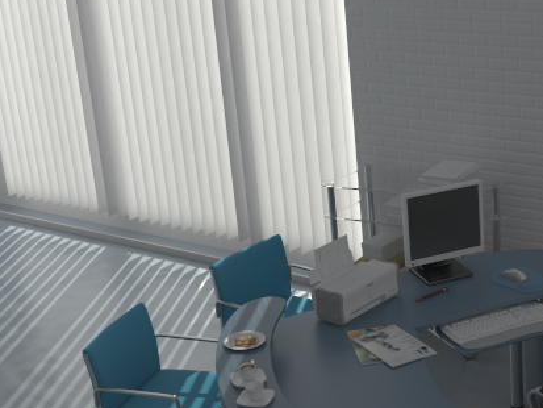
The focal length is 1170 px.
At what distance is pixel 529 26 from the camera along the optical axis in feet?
18.5

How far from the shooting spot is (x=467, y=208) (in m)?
5.01

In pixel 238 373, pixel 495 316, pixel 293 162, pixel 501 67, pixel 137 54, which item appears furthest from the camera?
pixel 137 54

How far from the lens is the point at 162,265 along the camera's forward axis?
25.1 ft

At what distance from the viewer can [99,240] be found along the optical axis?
821cm

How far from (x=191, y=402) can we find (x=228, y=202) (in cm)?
260

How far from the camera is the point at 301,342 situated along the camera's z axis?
462 centimetres

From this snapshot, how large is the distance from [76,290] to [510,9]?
3295 millimetres

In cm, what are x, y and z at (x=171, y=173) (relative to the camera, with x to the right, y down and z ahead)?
(-66, -20, 773)

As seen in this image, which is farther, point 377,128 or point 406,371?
point 377,128

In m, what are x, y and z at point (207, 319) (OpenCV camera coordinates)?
(-0.37, 0.67, 6.77)

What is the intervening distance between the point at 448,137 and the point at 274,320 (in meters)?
2.05

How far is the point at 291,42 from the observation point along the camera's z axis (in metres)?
6.77

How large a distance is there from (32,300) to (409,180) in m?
2.61

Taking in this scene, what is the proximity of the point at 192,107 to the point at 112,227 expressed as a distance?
4.88 ft

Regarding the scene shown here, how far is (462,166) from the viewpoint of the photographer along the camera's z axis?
19.4ft

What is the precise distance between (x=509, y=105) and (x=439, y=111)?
42 centimetres

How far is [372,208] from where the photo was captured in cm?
628

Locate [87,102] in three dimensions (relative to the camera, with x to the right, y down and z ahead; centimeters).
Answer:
(-126, -70, 800)

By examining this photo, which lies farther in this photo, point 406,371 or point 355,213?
point 355,213

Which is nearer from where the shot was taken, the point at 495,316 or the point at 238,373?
the point at 238,373

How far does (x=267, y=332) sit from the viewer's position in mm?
4411

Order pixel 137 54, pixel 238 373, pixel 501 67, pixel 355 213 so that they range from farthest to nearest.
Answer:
pixel 137 54
pixel 355 213
pixel 501 67
pixel 238 373
